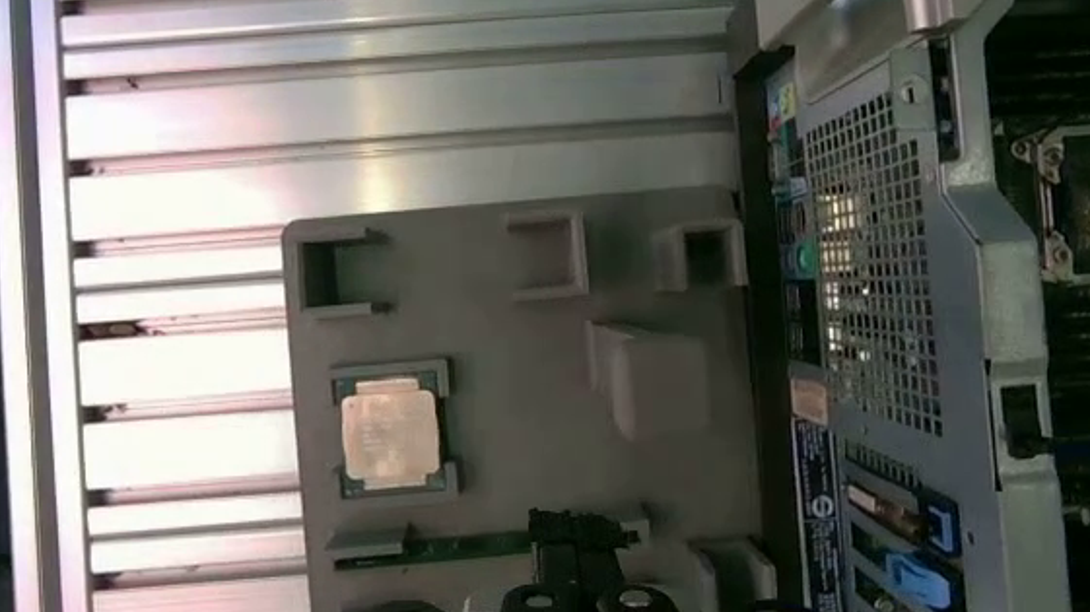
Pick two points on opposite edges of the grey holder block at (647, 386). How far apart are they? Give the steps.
Actual size: about 3.1 cm
Endpoints: (647, 333), (647, 438)
Size in the image = 438 - 333 = 105 px
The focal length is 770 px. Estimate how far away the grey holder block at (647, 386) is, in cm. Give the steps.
Depth = focal length * actual size / size in the image = 770 * 3.1 / 105 = 22.7 cm
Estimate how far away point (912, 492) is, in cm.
24.8
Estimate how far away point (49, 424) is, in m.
0.36
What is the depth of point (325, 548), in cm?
33.9
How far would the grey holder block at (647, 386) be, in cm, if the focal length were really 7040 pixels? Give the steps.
Depth = focal length * actual size / size in the image = 7040 * 3.1 / 105 = 207.8 cm
